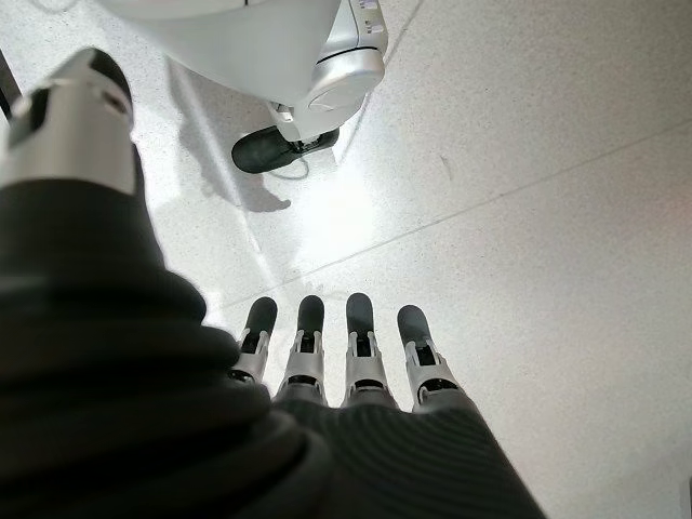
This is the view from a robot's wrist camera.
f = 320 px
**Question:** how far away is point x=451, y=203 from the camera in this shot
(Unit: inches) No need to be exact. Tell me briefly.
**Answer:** Estimated at 21 in.

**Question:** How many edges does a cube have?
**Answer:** A cube has 12 edges.

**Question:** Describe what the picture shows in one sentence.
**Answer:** A robotic hand with dark-tipped fingers reaches over a pale, speckled, shiny surface, with a white and silver robot part near the top.

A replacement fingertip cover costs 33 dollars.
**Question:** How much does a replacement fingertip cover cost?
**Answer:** 33 dollars

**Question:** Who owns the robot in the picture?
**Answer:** The photo doesn't show who owns the robot, so I can't tell.

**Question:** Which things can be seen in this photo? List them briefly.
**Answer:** Robotic fingers, robot parts, a pale speckled surface

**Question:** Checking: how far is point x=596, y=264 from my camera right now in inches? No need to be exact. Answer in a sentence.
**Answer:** The camera is 22 in from point x=596, y=264.

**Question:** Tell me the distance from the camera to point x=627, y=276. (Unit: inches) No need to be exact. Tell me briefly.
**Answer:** Estimated at 22 in.

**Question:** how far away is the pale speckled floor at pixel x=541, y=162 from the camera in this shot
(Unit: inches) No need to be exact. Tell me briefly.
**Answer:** Estimated at 21 in.

